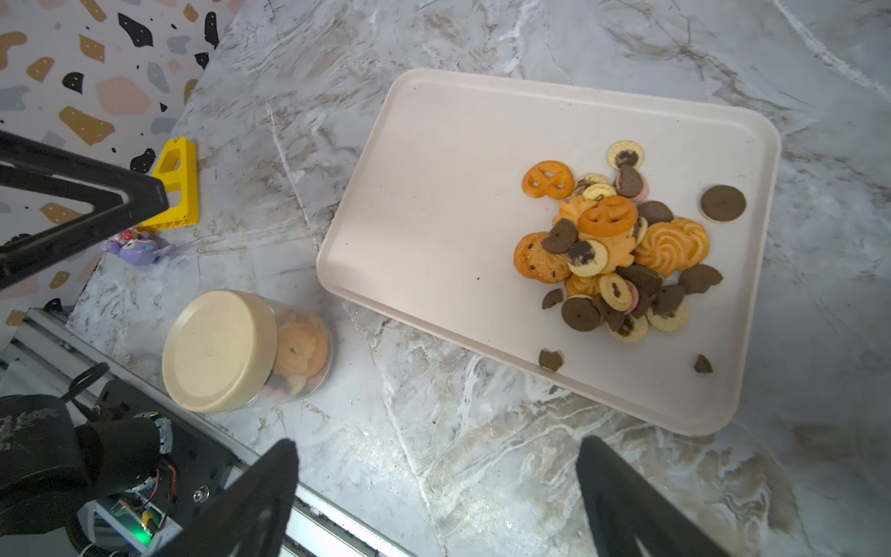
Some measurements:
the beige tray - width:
0.270 m.
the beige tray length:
0.384 m.
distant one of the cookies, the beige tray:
The beige tray.
